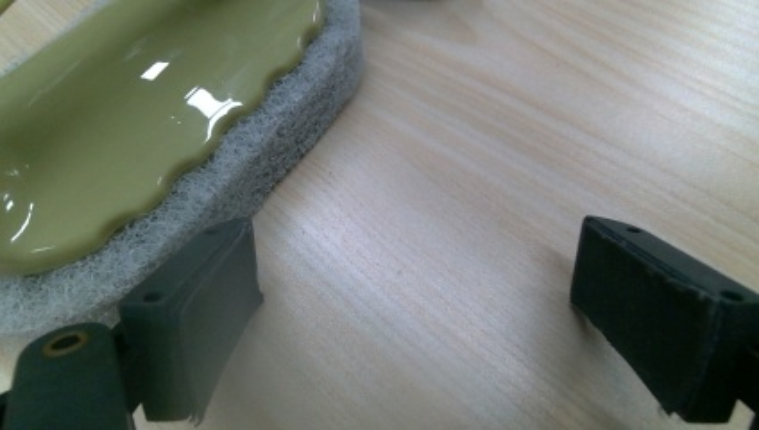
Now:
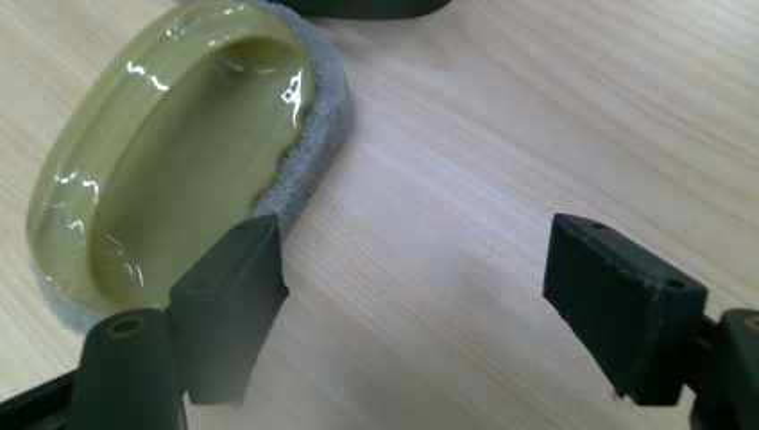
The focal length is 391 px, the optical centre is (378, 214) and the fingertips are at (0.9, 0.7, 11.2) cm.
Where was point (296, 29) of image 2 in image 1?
out of view
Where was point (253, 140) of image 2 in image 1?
[237, 51]
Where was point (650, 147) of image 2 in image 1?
[722, 131]
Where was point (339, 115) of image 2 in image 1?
[349, 55]
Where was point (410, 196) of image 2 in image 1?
[431, 167]
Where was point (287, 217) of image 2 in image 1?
[267, 168]
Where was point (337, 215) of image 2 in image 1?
[334, 184]
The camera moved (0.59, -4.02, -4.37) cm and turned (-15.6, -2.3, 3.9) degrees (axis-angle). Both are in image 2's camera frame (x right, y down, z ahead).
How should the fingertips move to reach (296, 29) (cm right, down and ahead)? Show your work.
In image 1: out of view, so can't triangulate
Estimated depth ≈ 14.4 cm
Right of the camera = (x - centre x) · depth / focal length = (296 - 378) · 14.4 / 391 = -3.0 cm
Down from the camera = (y - centre y) · depth / focal length = (29 - 214) · 14.4 / 391 = -6.8 cm
From the fingertips = (right, down, depth) - fingertips = (-3.0, -6.8, 14.4) - (0.9, 0.7, 11.2) = (-3.9, -7.5, 3.2) cm
Between the fingers? no
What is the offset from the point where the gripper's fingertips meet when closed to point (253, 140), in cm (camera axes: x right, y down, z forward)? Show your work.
In image 1: (237, 51)
Lens distortion: small
Corrected for the turn = (237, 51) rotated by (15.6, 2.3, -3.9) degrees = (216, -78)
Shift in y = -78 - 140 = -218 px
Pixels from centre = -78 - 214 = -292 px
Depth = (focal length · move down - pixels from centre · move ahead) / shift = (391 · (-4.02) - (-292) · (-4.37)) / (-218) = (-1571.82 - 1276.04) / (-218) = -2847.86 / (-218) = 13.1 cm
Right of the camera = (x - centre x) · depth / focal length = (253 - 378) · 13.1 / 391 = -4.2 cm
Down from the camera = (y - centre y) · depth / focal length = (140 - 214) · 13.1 / 391 = -2.5 cm
From the fingertips = (right, down, depth) - fingertips = (-4.2, -2.5, 13.1) - (0.9, 0.7, 11.2) = (-5.1, -3.2, 1.9) cm
Between the fingers? no
